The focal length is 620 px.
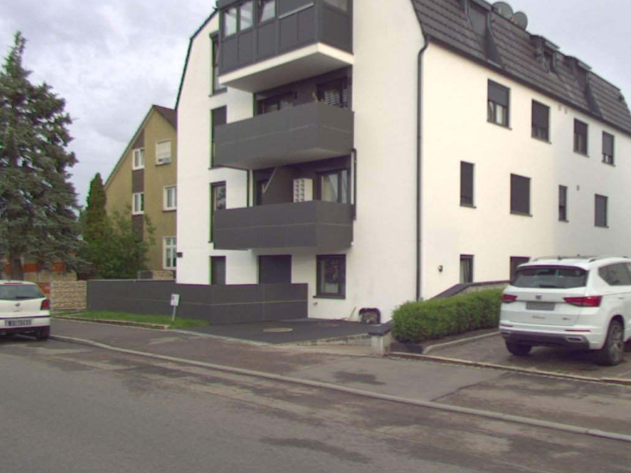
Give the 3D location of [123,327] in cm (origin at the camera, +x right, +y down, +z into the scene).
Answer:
(-548, 259, 1858)

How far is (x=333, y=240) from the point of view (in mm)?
18289

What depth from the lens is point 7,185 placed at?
29049 mm

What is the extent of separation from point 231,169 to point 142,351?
33.3 feet

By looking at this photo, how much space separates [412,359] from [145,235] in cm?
2996

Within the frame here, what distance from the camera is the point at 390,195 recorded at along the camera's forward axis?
17824 mm

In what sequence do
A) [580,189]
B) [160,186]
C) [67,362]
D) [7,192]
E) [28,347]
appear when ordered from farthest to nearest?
[160,186] > [7,192] > [580,189] > [28,347] > [67,362]

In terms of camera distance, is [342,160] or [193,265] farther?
[193,265]

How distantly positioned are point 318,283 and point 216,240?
20.0ft

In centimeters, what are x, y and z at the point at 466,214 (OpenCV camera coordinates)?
(462, -64, 1842)

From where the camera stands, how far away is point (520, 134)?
20881 millimetres

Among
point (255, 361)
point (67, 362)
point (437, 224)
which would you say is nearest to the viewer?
point (255, 361)

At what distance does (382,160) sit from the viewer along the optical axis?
1810 cm

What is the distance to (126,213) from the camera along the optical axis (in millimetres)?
35470

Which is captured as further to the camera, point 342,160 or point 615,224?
point 615,224

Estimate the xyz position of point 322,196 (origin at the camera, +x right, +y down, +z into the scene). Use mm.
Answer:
(294, -1276, 20538)

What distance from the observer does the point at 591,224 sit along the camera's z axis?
24763 millimetres

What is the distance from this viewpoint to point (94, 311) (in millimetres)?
23112

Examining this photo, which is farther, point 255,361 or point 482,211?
point 482,211

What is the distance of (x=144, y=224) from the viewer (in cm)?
3587

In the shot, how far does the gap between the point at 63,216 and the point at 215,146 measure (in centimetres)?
1376

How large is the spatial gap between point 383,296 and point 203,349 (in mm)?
6307

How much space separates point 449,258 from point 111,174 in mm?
28901
